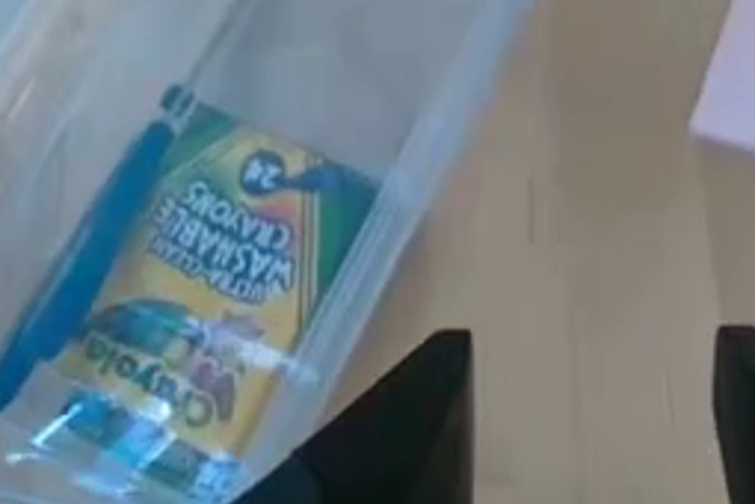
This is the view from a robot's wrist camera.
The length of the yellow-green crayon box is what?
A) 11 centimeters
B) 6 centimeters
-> A
